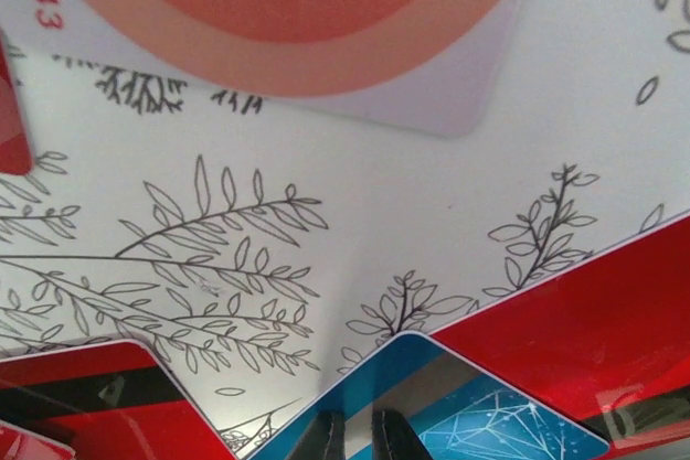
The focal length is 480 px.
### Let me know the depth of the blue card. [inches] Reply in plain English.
Along the camera's viewing axis, the blue card is 3.8 inches out.

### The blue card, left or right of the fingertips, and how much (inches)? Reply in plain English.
To be in line with the blue card, the fingertips should slide 1.1 inches to the right.

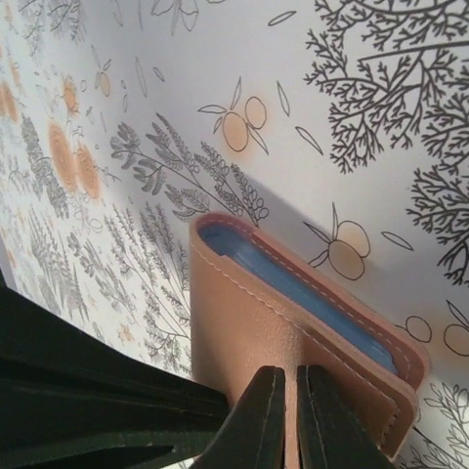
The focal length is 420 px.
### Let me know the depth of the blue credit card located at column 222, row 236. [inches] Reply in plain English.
Along the camera's viewing axis, the blue credit card is 4.7 inches out.

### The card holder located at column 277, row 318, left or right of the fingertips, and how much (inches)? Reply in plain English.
To be in line with the card holder, the fingertips should slide 0.2 inches to the left.

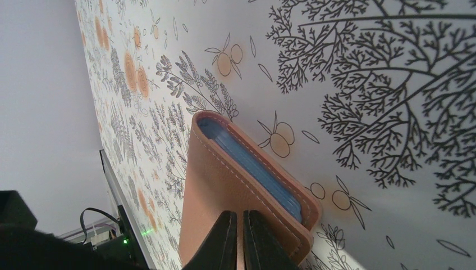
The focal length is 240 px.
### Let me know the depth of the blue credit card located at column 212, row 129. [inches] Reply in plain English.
Along the camera's viewing axis, the blue credit card is 4.6 inches out.

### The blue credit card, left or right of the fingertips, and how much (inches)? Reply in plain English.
To be in line with the blue credit card, the fingertips should slide 0.6 inches to the left.

